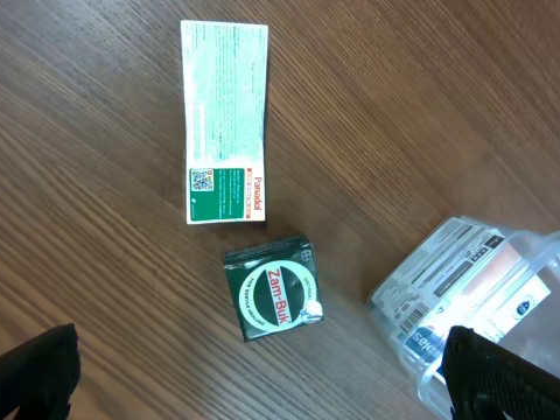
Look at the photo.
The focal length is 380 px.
- farther one between pixel (506, 126) and pixel (121, 39): Pixel (506, 126).
- the small dark green Zam-Buk box at pixel (274, 287) distance to camera: 26.1 cm.
- nearest pick (pixel (279, 372), pixel (163, 264)): Pixel (163, 264).
- Distance (pixel (121, 39), the small dark green Zam-Buk box at pixel (274, 287)): 18.8 cm.
- depth reading for pixel (478, 104): 29.4 cm.
- camera depth of pixel (483, 190): 31.2 cm.
- estimated depth of pixel (452, 117): 29.1 cm.
